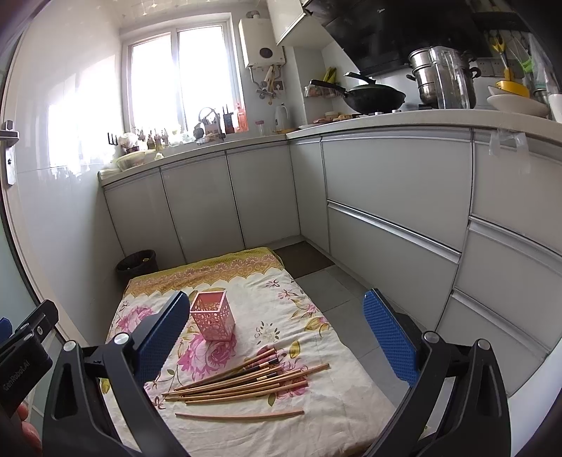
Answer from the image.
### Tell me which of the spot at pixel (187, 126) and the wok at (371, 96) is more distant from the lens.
The spot at pixel (187, 126).

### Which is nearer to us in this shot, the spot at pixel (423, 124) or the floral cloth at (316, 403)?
The floral cloth at (316, 403).

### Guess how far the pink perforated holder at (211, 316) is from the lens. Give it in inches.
16.9 inches.

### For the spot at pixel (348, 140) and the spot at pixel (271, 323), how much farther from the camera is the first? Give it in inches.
10.9 inches.

